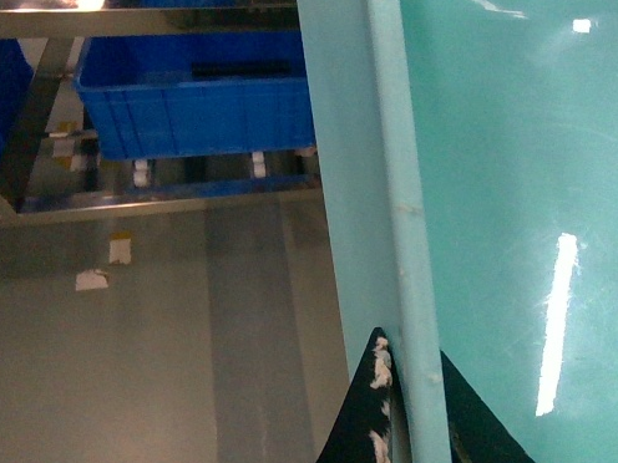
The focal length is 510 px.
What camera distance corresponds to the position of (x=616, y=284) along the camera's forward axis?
16.9 cm

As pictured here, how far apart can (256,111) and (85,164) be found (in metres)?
0.555

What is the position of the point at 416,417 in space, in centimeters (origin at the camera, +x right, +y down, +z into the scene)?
(1.5, 2.6, 7.1)

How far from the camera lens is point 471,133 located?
0.544 ft

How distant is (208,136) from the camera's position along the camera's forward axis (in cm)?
94.1

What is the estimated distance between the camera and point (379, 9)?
0.062 m

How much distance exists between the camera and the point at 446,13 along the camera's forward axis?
164 mm

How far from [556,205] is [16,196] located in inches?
36.65

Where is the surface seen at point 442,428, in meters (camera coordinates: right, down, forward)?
(0.018, 0.027, 0.068)

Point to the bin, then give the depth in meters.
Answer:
(570, 147), 0.170 meters

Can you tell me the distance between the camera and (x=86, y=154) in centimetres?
126.6

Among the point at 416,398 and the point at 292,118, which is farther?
the point at 292,118

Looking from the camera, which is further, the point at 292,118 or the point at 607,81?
the point at 292,118

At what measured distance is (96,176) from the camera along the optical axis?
1239 millimetres

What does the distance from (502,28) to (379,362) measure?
0.140 m

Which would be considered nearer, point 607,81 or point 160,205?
point 607,81

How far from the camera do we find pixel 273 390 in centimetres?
100.0
